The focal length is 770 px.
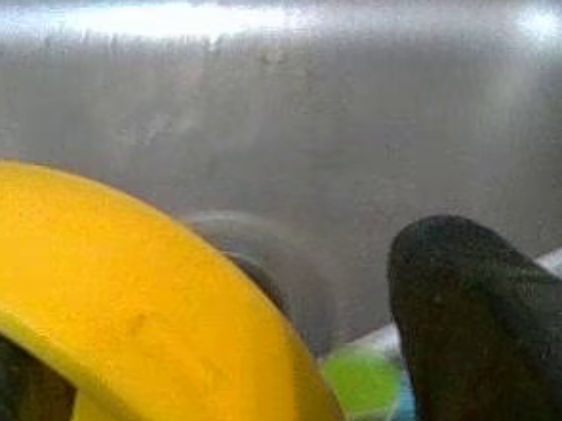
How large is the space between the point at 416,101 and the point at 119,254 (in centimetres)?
26.2

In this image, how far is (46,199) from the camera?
0.086m

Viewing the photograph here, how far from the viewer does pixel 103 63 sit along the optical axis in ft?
1.039

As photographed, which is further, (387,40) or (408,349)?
(387,40)

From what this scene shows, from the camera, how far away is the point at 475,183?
312 mm

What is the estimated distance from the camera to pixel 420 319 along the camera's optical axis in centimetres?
9.3

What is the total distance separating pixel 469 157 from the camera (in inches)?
12.52

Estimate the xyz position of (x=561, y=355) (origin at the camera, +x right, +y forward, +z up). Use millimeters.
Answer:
(23, 69, -12)

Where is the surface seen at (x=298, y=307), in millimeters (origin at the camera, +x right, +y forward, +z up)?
(5, 275, -34)

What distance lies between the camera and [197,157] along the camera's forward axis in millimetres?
305

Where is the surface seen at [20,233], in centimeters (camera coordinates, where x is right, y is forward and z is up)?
(-2.7, 7.6, -0.2)

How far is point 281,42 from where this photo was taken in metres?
0.325

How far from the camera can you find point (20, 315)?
6.4 centimetres

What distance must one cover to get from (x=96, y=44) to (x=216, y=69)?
5.2cm

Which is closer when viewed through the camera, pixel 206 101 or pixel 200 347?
pixel 200 347

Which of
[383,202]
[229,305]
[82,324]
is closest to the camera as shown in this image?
[82,324]

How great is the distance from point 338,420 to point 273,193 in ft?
0.689

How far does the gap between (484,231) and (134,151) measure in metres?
0.225

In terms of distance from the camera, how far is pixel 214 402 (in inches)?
2.84

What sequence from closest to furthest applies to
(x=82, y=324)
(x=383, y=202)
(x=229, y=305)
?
(x=82, y=324) → (x=229, y=305) → (x=383, y=202)

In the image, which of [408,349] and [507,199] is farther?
[507,199]

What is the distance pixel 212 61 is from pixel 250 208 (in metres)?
0.070
